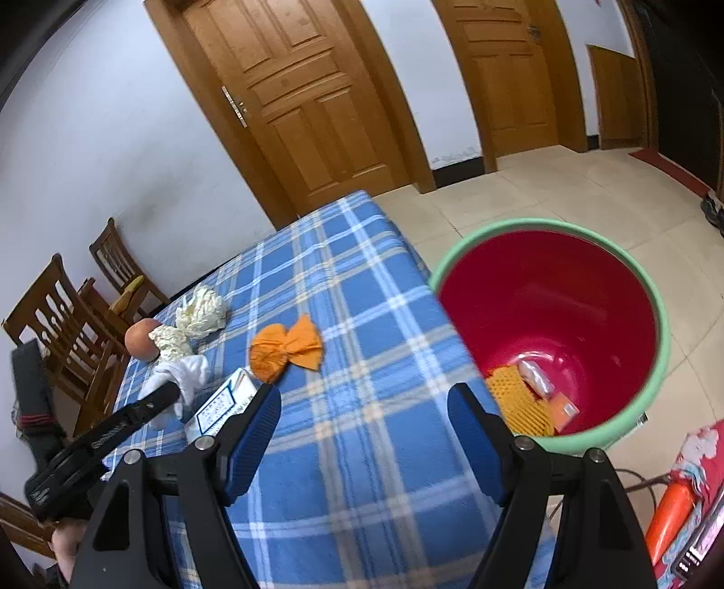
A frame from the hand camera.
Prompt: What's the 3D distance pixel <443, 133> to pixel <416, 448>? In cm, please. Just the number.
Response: 161.2

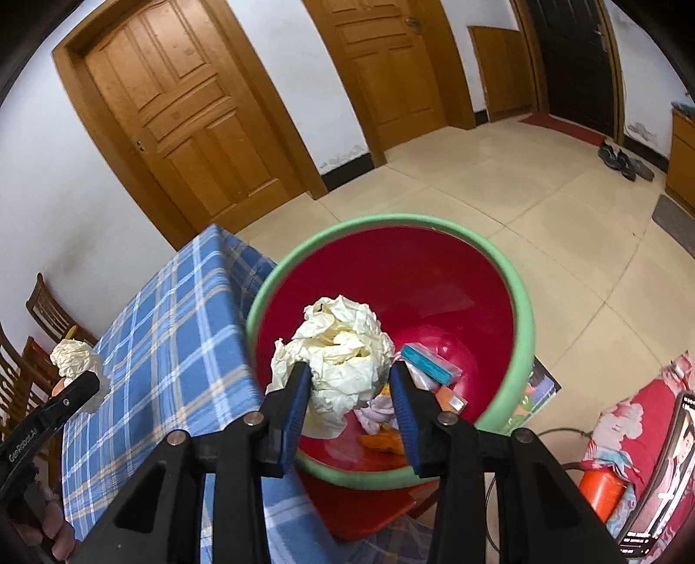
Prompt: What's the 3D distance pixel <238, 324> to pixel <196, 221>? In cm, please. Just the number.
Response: 167.4

